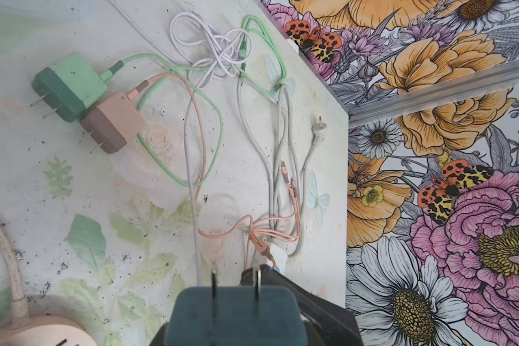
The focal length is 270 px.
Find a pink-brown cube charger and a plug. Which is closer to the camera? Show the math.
Pink-brown cube charger: at (113, 121), depth ≈ 25.8 cm
Plug: at (69, 84), depth ≈ 23.2 cm
Depths: 23.2 < 25.8
Closer: plug
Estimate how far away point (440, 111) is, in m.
0.692
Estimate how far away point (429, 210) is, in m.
0.654
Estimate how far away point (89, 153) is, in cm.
26.5
